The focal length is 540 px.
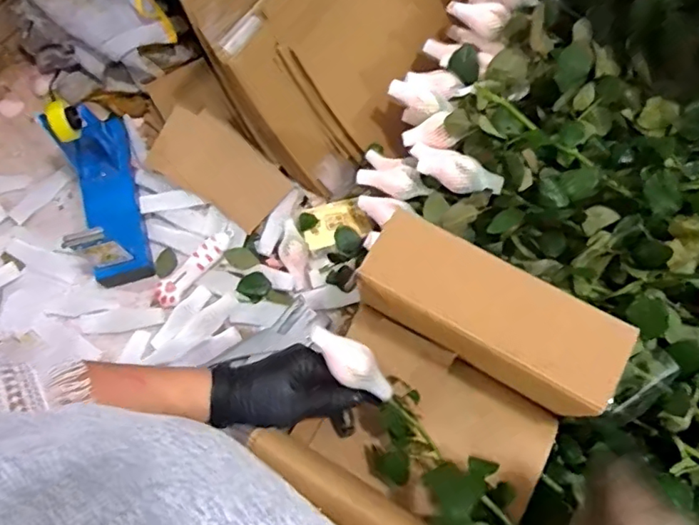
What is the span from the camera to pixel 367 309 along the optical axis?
0.540 meters

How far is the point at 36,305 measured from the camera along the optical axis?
0.634 metres

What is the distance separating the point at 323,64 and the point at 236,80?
0.341 feet

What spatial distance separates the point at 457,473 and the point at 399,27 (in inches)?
19.47

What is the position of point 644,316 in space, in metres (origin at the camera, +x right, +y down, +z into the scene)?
(0.257, 0.047, 0.474)

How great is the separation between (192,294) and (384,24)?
381 mm

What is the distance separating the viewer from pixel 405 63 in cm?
65.9

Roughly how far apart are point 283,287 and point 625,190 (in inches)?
14.81

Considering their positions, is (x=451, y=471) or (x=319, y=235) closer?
(x=451, y=471)

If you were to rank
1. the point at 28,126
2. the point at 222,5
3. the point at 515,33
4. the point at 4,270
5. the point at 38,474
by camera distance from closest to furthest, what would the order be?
the point at 38,474 < the point at 222,5 < the point at 515,33 < the point at 4,270 < the point at 28,126

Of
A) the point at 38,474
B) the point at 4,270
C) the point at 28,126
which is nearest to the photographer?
the point at 38,474

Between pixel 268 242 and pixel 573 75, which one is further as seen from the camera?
pixel 268 242

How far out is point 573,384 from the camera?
0.409 meters

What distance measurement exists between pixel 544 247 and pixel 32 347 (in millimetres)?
568

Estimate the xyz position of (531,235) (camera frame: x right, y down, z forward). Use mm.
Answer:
(183, -27, 548)

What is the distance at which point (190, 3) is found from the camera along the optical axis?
49.7 cm

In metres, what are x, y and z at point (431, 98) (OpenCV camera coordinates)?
(0.089, -0.178, 0.589)

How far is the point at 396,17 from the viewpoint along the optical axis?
0.636 metres

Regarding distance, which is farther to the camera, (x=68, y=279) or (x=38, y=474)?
(x=68, y=279)

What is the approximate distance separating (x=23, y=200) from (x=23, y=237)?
55 millimetres

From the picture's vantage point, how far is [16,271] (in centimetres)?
64.5

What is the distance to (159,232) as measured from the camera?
655 mm

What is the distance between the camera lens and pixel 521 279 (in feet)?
1.409
